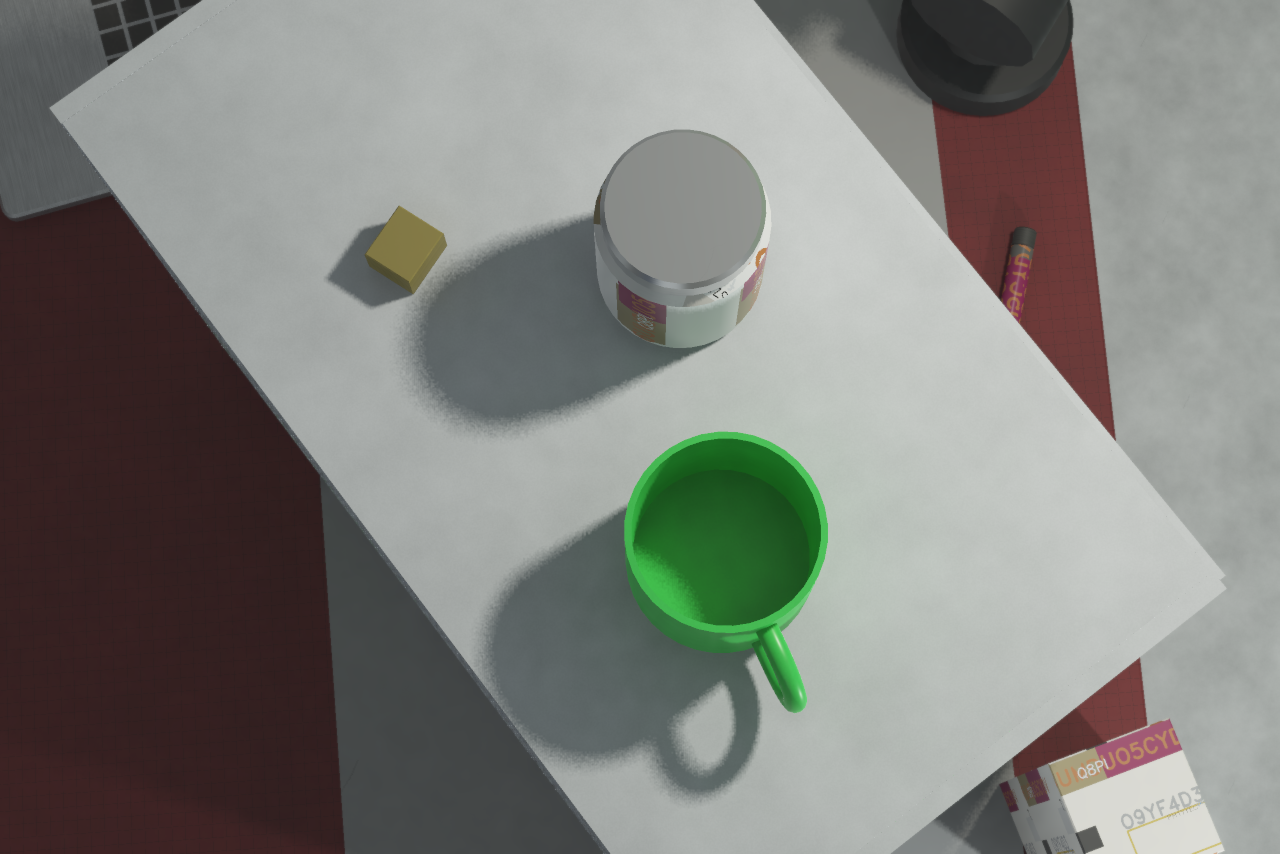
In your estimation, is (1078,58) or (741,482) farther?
(1078,58)

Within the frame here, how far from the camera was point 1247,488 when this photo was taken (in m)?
2.219

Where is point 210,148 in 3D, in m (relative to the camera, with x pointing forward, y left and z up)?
(1.139, 0.201, 0.130)

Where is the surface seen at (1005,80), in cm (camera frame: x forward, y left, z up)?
(161.8, -24.3, 23.0)

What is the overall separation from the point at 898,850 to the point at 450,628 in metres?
0.551

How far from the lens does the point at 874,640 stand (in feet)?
3.582

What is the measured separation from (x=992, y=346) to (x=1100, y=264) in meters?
1.179

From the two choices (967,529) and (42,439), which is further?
(42,439)

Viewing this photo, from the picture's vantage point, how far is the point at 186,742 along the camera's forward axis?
5.138 feet

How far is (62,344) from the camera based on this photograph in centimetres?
162.0

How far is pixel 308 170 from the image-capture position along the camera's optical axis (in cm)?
113.7

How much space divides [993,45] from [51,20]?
634 mm

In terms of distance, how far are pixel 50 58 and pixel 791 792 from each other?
84.3 cm

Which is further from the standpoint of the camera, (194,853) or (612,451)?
(194,853)

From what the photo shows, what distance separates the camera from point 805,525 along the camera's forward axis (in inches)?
42.94

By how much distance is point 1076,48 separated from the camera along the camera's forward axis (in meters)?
2.305

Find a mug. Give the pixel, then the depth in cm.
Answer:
(727, 549), 109.6 cm

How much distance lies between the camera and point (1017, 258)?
1.615m
